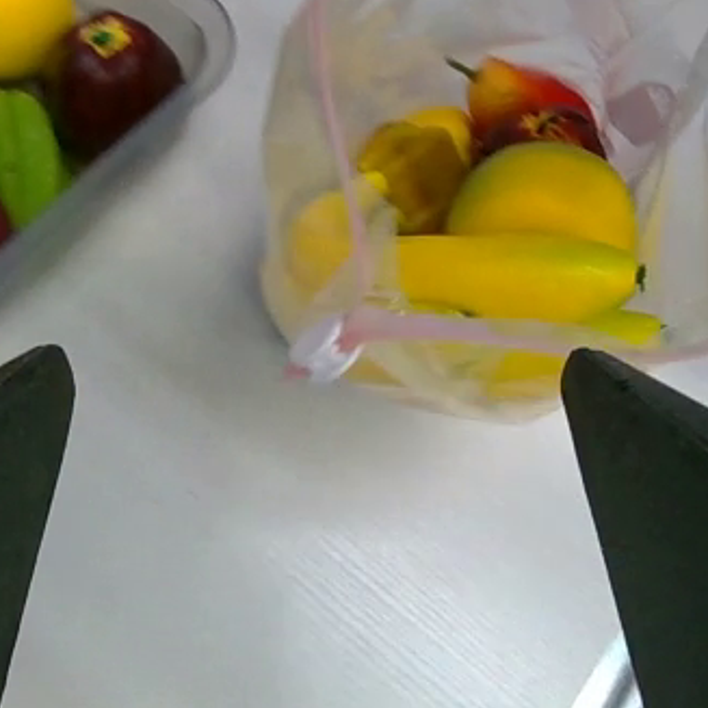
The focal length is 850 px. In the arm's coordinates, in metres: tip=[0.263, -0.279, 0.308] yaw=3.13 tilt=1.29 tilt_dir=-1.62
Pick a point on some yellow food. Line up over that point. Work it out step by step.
Yellow food: pixel (540, 187)
Where the gripper would land: (248, 544)
Gap right in the image: about 0.094 m
Gap up in the image: about 0.112 m
Image right, in the arm's axes = (cos(yaw), sin(yaw)) = (cos(3.13), sin(3.13)) = (-1.000, 0.012)
Image up, in the arm's axes = (-sin(yaw), cos(yaw)) = (-0.012, -1.000)
Move = gap right * image right + gap up * image up = 0.094 * (-1.000, 0.012) + 0.112 * (-0.012, -1.000) = (-0.095, -0.111) m
New position = tip + move = (0.263, -0.279) + (-0.095, -0.111) = (0.168, -0.390) m
Length of the move = sqrt((-0.095)^2 + (-0.111)^2) = 0.146 m
Lined up to begin with (within 0.02 m)? 0.146 >= 0.02, so no
